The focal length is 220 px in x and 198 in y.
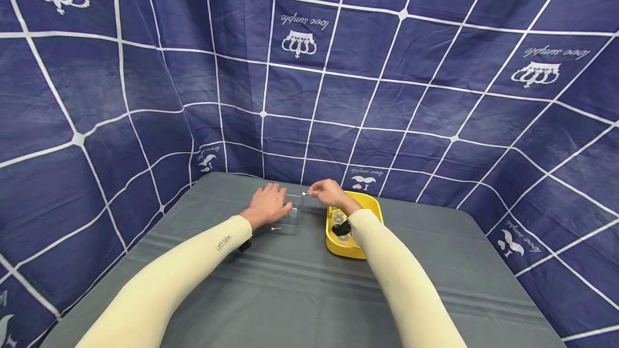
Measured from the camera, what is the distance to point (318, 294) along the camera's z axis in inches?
19.60

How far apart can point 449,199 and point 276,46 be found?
0.797m

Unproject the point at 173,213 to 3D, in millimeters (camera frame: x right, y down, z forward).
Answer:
(-395, 125, 627)

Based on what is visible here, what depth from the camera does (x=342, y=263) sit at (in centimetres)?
57.5

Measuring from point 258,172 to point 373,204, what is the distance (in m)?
0.447

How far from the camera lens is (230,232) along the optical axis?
420 millimetres

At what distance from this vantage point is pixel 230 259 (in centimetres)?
55.4

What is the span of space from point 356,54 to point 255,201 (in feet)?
1.589

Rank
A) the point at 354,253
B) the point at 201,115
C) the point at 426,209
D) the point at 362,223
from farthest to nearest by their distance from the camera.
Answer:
1. the point at 426,209
2. the point at 201,115
3. the point at 354,253
4. the point at 362,223

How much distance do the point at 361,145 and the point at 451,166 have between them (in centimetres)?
31.2

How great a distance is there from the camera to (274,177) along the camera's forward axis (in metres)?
0.860

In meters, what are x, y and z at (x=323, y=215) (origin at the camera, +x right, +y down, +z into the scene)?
(0.030, 0.141, 0.689)

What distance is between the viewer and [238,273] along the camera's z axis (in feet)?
1.712

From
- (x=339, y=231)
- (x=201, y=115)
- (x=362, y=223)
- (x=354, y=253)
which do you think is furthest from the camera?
(x=201, y=115)

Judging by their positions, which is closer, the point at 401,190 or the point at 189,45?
the point at 189,45

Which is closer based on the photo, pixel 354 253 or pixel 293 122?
pixel 354 253

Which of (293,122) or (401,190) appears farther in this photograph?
(401,190)

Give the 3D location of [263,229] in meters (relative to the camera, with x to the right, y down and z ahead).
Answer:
(-0.145, 0.179, 0.646)

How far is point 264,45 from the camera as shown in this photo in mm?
565

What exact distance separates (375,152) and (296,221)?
363mm

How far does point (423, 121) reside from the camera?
687 millimetres

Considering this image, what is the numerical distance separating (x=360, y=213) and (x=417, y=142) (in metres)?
0.405

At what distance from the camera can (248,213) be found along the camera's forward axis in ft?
1.657
